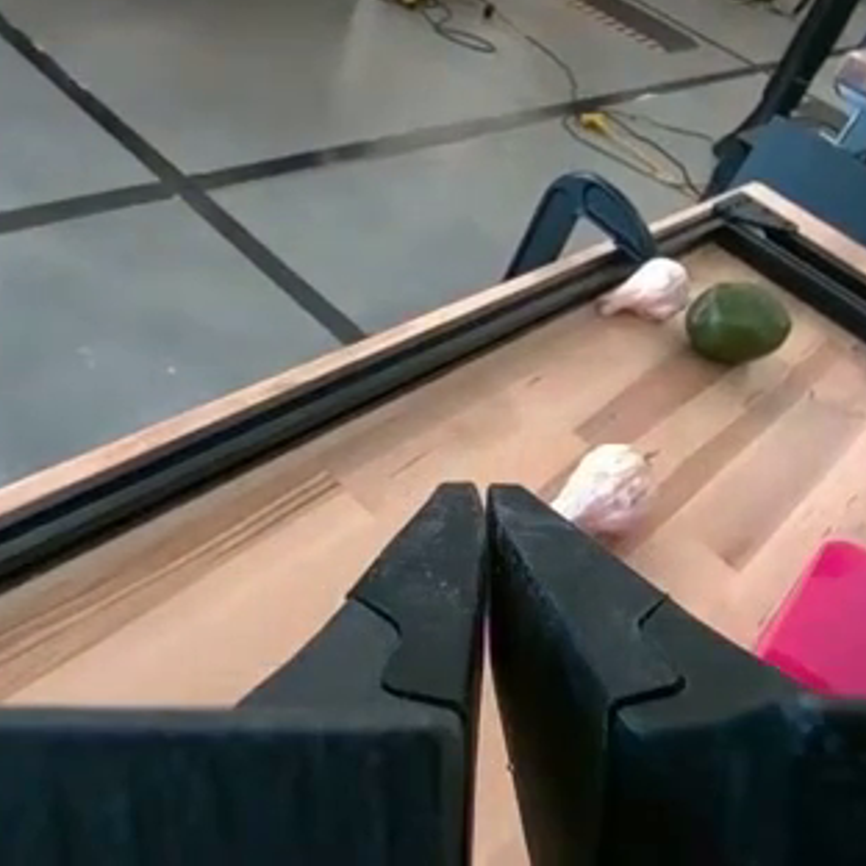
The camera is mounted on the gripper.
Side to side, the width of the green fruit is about 6.8cm.
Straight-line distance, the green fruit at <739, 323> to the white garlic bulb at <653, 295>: 5.9cm.
